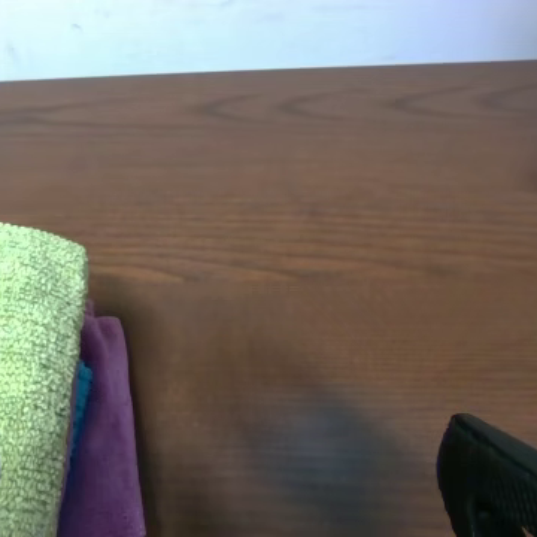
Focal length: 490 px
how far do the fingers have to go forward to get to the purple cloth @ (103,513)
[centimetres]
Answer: 6.3 cm
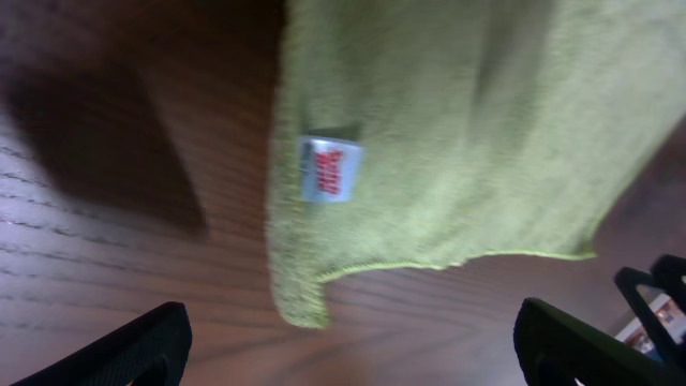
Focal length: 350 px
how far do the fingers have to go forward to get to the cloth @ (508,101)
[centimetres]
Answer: 8.1 cm
